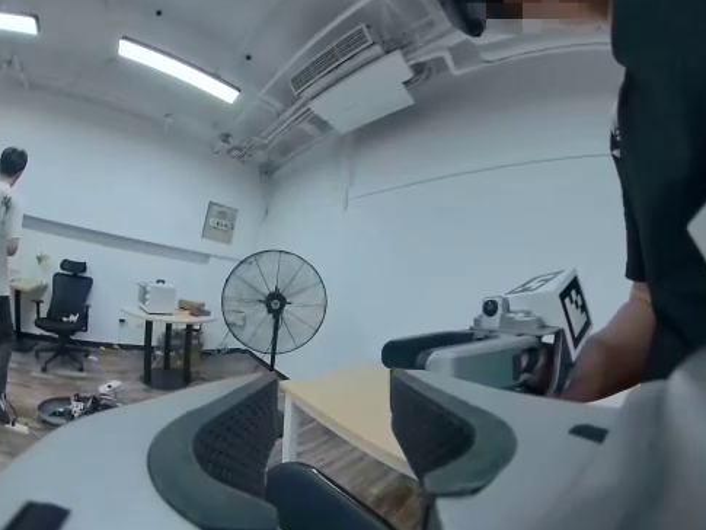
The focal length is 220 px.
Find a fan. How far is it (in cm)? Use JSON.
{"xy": [274, 299], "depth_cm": 164.5}
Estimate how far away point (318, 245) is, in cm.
256.0
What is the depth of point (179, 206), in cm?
271.7
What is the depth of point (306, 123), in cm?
259.8
